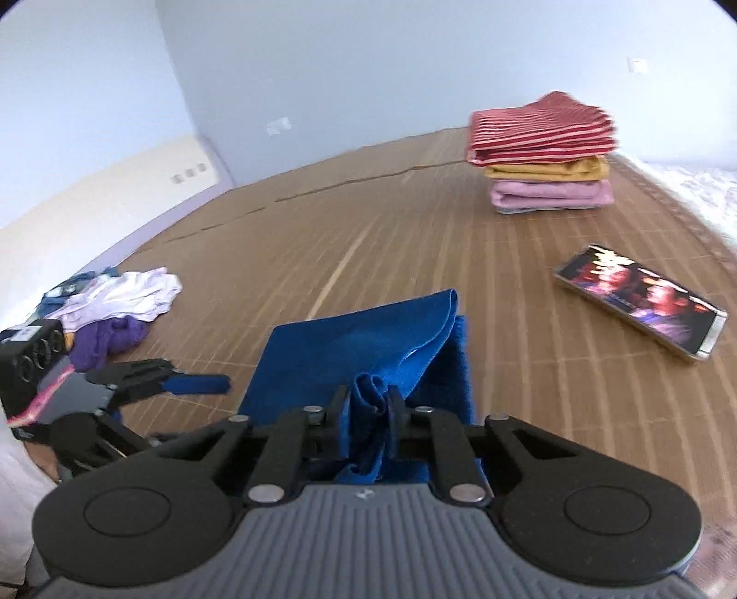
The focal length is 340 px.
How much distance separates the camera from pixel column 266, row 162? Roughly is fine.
201 cm

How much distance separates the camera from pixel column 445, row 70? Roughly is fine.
139 cm

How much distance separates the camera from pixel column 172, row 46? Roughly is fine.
161 cm

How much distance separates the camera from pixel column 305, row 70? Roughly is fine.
158 cm

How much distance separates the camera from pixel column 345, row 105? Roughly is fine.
165 cm

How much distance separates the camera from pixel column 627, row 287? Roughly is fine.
24 cm

